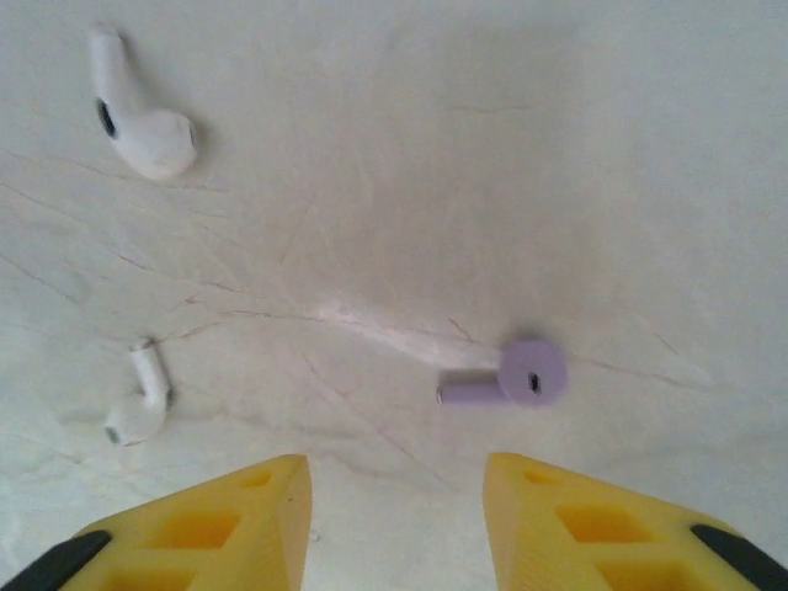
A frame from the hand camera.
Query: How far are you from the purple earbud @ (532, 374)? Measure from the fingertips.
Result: approximately 4.6 cm
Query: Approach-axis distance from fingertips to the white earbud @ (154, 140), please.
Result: approximately 4.0 cm
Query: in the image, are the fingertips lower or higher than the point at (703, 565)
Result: higher
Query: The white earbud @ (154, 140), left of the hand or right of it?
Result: left
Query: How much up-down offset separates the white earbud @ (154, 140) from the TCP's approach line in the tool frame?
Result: 5.7 cm up
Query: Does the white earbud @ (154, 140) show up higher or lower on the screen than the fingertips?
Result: higher
